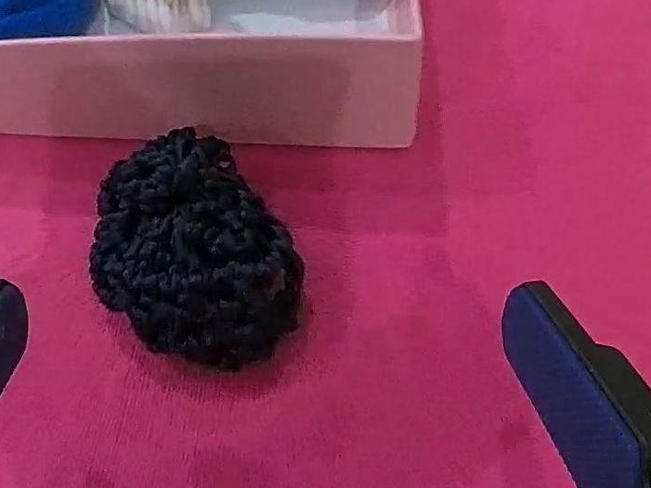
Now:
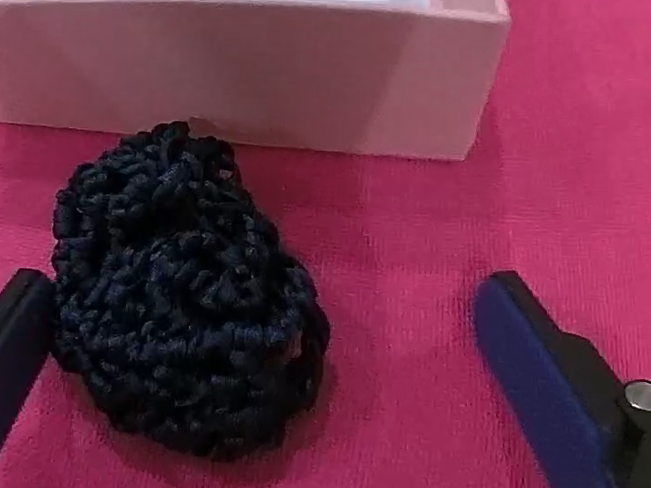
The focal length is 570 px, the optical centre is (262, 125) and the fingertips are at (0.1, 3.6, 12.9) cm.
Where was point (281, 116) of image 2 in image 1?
[267, 121]
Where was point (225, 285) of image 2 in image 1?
[227, 237]
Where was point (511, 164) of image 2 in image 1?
[450, 149]
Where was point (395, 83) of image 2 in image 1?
[355, 93]
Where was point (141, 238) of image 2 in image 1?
[164, 209]
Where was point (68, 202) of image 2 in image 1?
[108, 188]
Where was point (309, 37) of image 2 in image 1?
[281, 61]
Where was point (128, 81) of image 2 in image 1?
[150, 100]
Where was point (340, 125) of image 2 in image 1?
[313, 126]
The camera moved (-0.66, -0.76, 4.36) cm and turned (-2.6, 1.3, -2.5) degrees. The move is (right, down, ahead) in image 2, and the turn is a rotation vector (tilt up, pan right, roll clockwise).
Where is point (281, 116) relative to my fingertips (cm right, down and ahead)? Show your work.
Match in image 1: (267, 121)
Lens distortion: small
With the camera's turn undone = (267, 121) rotated by (2.6, -1.3, 2.5) degrees = (255, 95)
Shift in x = 255 - 281 = -26 px
Pixels from centre = 255 - 262 = -7 px
Depth = (focal length * move right - pixels from centre * move ahead) / shift = (570 * (-0.66) - (-7) * 4.36) / (-26) = (-376.2 - (-30.52)) / (-26) = -345.68 / (-26) = 13.3 cm
Right of the camera = (x - centre x) * depth / focal length = (281 - 262) * 13.3 / 570 = 0.4 cm
Down from the camera = (y - centre y) * depth / focal length = (116 - 125) * 13.3 / 570 = -0.2 cm
Offset = (right, down, depth) - fingertips = (0.4, -0.2, 13.3) - (0.1, 3.6, 12.9) = (0.3, -3.8, 0.4) cm
Would closing now pinch that exact spot? no
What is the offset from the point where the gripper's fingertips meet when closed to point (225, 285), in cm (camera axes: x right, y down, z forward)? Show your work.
Match in image 1: (227, 237)
Lens distortion: small
With the camera's turn undone = (227, 237) rotated by (2.6, -1.3, 2.5) degrees = (210, 209)
Shift in y = 209 - 285 = -76 px
Pixels from centre = 209 - 125 = 84 px
Depth = (focal length * move down - pixels from centre * move ahead) / shift = (570 * (-0.76) - 84 * 4.36) / (-76) = (-433.2 - 366.24) / (-76) = -799.44 / (-76) = 10.5 cm
Right of the camera = (x - centre x) * depth / focal length = (225 - 262) * 10.5 / 570 = -0.7 cm
Down from the camera = (y - centre y) * depth / focal length = (285 - 125) * 10.5 / 570 = 2.9 cm
Offset = (right, down, depth) - fingertips = (-0.7, 2.9, 10.5) - (0.1, 3.6, 12.9) = (-0.8, -0.7, -2.4) cm
Would closing now pinch that exact spot? maybe
